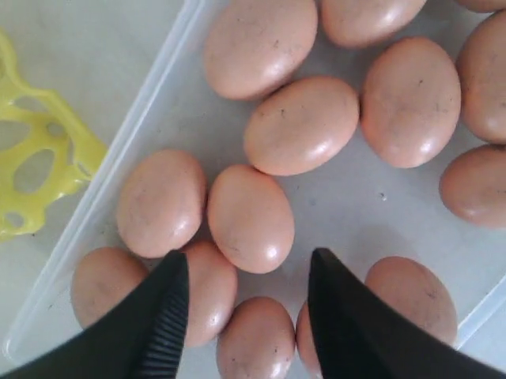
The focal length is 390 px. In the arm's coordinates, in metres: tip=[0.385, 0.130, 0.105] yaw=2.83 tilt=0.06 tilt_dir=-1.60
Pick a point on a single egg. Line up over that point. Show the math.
Single egg: pixel (251, 219)
Spot straight below the gripper: (251, 207)
Gap right in the picture ≈ 0.000 m
Gap up in the picture ≈ -0.005 m
Picture right, in the arm's axes = (cos(yaw), sin(yaw)) = (cos(2.83), sin(2.83)) = (-0.952, 0.307)
Picture up, in the arm's axes = (-sin(yaw), cos(yaw)) = (-0.307, -0.952)
Move = gap right × picture right + gap up × picture up = 0.000 × (-0.952, 0.307) + (-0.005) × (-0.307, -0.952) = (0.002, 0.005) m
Target = tip + move = (0.385, 0.130) + (0.002, 0.005) = (0.387, 0.135) m
Distance to move = √(0.002² + 0.005²) = 0.005 m
Lined up before moving (within 0.02 m)? 0.005 < 0.02, so yes
